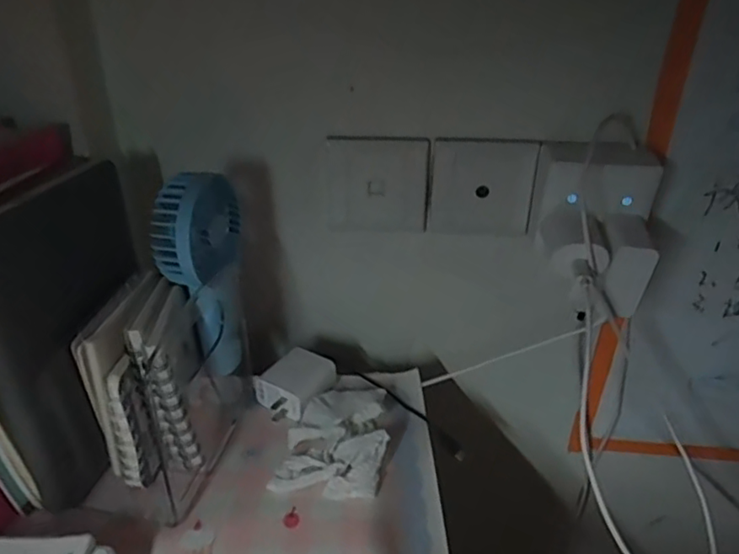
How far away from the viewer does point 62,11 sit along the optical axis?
1.368 ft

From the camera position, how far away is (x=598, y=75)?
1.436 feet

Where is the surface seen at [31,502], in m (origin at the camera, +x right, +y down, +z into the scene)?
(-0.242, 0.161, 0.425)

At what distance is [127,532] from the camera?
41.6 centimetres

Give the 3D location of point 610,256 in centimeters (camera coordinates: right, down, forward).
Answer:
(18.0, -1.5, 44.3)

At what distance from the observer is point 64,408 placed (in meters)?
0.42

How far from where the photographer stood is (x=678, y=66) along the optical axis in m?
0.45

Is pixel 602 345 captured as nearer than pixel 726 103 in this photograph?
No

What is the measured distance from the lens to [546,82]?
465mm

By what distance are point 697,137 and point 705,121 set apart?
0.01m

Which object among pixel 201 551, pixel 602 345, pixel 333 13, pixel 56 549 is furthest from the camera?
pixel 602 345

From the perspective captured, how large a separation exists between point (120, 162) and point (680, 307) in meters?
0.53

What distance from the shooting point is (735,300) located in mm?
566

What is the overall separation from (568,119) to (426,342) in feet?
0.84

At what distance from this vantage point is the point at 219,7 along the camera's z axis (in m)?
0.50

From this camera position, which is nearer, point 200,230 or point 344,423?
point 200,230

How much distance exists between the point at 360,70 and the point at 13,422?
0.35 metres

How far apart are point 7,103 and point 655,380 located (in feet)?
2.12

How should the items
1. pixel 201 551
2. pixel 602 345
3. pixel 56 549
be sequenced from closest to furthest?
pixel 56 549 → pixel 201 551 → pixel 602 345

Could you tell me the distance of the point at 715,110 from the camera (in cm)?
46.5

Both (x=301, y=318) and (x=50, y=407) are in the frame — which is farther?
(x=301, y=318)

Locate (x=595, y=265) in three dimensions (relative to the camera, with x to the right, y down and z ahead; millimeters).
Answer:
(169, -8, 444)

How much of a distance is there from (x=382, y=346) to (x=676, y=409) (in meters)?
0.33
